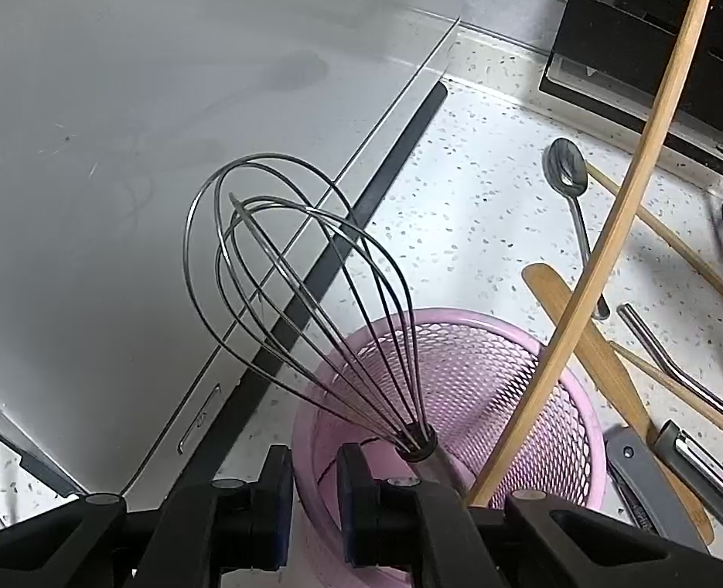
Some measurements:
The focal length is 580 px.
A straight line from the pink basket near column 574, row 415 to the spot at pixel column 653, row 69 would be 24.2 cm long.
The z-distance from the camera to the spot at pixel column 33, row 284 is 8.3 cm.
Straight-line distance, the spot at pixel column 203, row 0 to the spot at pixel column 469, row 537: 10.4 cm.
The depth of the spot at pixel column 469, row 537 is 7.5 cm.
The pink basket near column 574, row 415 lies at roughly 17.5 cm from the camera.
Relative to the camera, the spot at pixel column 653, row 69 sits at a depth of 29.8 cm.
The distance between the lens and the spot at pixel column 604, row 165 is 35.4 cm.
